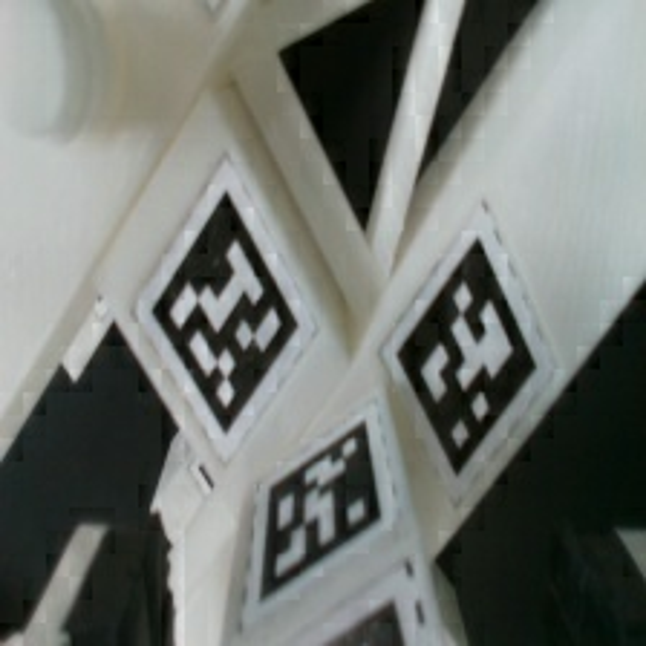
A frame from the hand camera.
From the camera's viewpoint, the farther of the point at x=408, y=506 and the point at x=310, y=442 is the point at x=310, y=442.
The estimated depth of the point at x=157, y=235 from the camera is 8.2 cm.
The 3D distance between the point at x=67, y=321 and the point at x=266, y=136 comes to 4.2 cm.
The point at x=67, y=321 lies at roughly 8.5 cm from the camera.
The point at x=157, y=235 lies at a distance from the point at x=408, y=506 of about 5.1 cm.
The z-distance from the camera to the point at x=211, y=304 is 8.5 cm.
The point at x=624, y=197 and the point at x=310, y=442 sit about 6.3 cm from each other.
